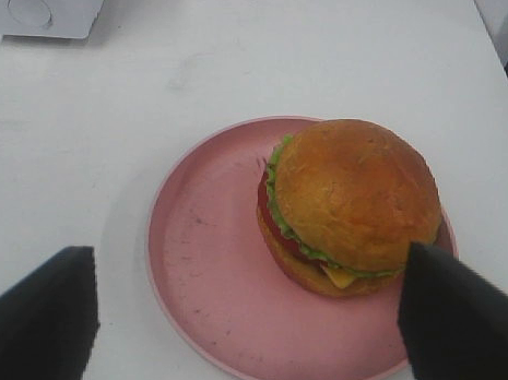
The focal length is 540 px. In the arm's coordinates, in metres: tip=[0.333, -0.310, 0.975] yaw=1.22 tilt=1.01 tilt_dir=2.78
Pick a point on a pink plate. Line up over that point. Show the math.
Pink plate: at (212, 273)
Where the gripper would land: below the picture
Error right in the picture: about -0.017 m
Error up in the picture: about 0.110 m
Picture right, in the arm's axes = (cos(yaw), sin(yaw)) = (cos(1.22), sin(1.22)) = (0.344, 0.939)
Picture up, in the arm's axes = (-sin(yaw), cos(yaw)) = (-0.939, 0.344)
Move = error right * picture right + error up * picture up = -0.017 * (0.344, 0.939) + 0.110 * (-0.939, 0.344) = (-0.109, 0.022) m
Target = tip + move = (0.333, -0.310) + (-0.109, 0.022) = (0.224, -0.288) m
Distance to move = sqrt((-0.109)^2 + 0.022^2) = 0.111 m
Lined up before the move (within 0.02 m)? 0.111 >= 0.02, so no
